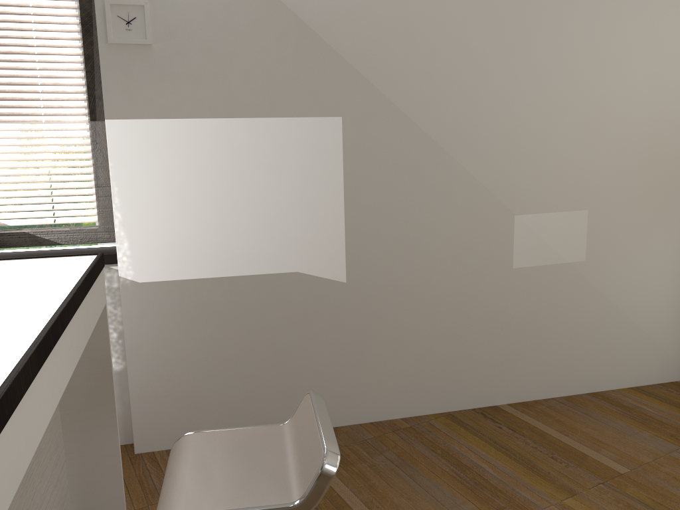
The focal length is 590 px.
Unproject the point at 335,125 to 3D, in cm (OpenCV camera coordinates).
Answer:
(-2, -64, 290)

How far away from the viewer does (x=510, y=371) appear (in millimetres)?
3429

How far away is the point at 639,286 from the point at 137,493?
118 inches

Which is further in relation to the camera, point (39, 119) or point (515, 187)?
point (515, 187)

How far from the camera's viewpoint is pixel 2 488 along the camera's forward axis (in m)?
1.00

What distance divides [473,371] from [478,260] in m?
0.65

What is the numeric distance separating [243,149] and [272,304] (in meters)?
0.78

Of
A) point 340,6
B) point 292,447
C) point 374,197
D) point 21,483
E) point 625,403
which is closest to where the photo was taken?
point 292,447

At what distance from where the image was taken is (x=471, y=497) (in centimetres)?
259

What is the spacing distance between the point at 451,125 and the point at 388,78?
0.41 metres

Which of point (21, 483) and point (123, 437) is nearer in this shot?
point (21, 483)

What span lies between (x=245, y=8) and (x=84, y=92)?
2.93 feet

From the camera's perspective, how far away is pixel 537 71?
311cm

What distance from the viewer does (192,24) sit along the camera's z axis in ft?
8.69

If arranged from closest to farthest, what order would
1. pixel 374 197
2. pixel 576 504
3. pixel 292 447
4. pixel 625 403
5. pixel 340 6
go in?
pixel 292 447, pixel 576 504, pixel 340 6, pixel 374 197, pixel 625 403

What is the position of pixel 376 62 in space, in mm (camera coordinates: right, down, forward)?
(177, -942, 2886)

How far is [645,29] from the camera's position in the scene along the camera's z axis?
322 centimetres

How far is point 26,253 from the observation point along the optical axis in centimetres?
286

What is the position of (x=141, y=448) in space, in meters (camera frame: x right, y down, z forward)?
(-1.00, 0.98, 2.97)

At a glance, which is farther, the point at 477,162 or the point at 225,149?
the point at 477,162

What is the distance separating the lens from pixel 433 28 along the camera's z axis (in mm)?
2924

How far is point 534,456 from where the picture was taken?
290 cm

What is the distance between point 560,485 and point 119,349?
2.20 metres
